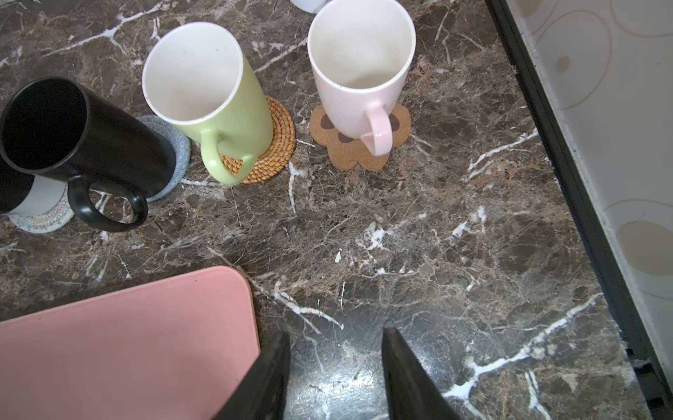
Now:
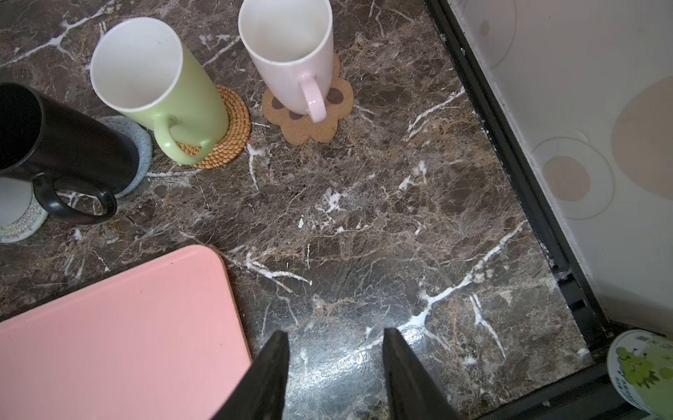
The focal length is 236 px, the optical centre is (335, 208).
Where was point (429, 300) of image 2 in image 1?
[476, 370]
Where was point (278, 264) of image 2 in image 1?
[308, 299]
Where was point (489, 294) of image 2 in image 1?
[549, 375]
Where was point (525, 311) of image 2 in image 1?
[593, 403]
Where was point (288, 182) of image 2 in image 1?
[328, 209]
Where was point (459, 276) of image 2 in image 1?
[514, 347]
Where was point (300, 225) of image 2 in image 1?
[337, 259]
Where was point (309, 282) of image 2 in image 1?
[340, 326]
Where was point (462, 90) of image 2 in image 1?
[534, 132]
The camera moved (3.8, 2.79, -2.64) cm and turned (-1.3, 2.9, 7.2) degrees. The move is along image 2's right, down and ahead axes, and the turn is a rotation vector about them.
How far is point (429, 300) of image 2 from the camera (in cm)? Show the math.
Match in image 1: (476, 370)
Lens distortion: small, but non-square pixels can throw off triangulation
Depth: about 27.2 cm
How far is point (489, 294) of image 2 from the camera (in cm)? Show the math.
Match in image 1: (549, 375)
Lens distortion: small, but non-square pixels can throw off triangulation
Depth: about 27.0 cm
